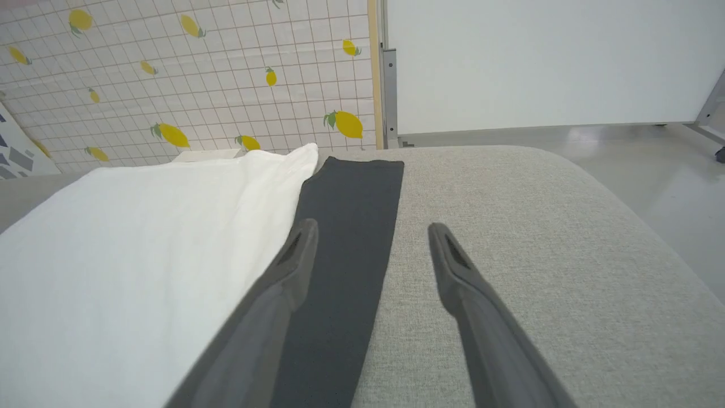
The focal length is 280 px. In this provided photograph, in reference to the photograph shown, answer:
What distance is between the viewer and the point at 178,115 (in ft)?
2.75

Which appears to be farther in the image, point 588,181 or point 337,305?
point 588,181

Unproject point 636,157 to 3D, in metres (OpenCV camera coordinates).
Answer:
(0.899, -0.147, 0.879)

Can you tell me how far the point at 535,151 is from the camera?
37.5 centimetres

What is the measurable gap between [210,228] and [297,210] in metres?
0.08

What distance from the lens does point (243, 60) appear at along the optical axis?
2.394 feet

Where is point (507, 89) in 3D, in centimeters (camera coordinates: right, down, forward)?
(46.9, -36.3, 88.4)

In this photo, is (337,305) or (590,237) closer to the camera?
(337,305)

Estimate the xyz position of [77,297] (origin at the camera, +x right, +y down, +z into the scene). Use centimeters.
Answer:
(-22.8, 7.6, 21.5)

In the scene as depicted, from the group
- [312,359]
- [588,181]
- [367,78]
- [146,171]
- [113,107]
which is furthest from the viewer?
[113,107]

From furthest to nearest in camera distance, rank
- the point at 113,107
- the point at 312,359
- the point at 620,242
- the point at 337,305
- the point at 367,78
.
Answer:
the point at 113,107
the point at 367,78
the point at 620,242
the point at 337,305
the point at 312,359

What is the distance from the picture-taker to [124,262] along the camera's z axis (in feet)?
0.79

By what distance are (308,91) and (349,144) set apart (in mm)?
188

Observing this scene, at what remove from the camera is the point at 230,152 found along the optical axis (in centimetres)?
87.9

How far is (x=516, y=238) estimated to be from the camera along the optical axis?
242 mm

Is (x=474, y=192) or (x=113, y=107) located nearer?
(x=474, y=192)

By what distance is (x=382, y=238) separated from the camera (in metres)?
0.25

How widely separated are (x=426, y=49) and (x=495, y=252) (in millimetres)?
784

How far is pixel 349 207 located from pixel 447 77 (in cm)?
77.3

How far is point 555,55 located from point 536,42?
78mm

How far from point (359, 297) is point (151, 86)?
0.93 metres

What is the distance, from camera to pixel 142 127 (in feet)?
2.86

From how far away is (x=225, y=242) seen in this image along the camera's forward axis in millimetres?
253
